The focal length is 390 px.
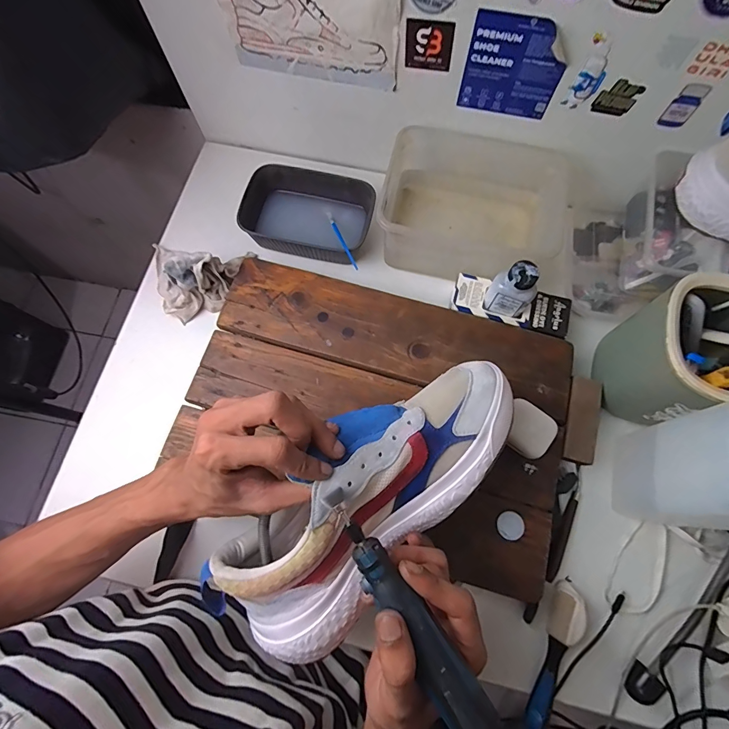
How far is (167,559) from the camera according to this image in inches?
16.55

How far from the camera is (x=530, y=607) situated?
409mm

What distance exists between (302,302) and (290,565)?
291 mm

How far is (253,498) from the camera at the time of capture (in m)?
0.284

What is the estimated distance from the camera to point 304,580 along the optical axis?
0.304 meters

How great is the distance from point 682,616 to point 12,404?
5.875 feet

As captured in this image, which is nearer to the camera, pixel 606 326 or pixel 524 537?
pixel 524 537

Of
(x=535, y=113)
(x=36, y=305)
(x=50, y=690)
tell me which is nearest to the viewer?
(x=50, y=690)

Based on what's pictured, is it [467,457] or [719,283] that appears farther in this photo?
[719,283]

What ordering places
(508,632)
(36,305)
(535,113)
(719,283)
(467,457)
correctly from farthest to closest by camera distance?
(36,305) > (535,113) > (508,632) > (719,283) > (467,457)

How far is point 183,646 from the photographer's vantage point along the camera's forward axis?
0.302m

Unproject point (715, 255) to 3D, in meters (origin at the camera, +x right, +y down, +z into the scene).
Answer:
(0.391, -0.122, 0.440)

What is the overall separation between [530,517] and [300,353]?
30.2 cm

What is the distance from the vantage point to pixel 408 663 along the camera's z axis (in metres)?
0.232

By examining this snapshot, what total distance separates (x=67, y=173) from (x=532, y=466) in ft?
3.378

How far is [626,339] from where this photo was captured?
1.428ft

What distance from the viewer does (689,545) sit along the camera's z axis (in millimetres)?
429

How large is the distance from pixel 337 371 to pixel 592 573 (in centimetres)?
35.5

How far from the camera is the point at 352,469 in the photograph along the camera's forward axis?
11.49 inches

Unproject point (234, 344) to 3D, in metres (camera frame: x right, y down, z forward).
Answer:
(-0.153, -0.024, 0.466)

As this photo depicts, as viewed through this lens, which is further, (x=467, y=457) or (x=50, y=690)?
(x=467, y=457)

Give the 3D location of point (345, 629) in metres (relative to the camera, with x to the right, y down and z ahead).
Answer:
(-0.015, 0.209, 0.311)

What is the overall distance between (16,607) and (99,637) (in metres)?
0.091
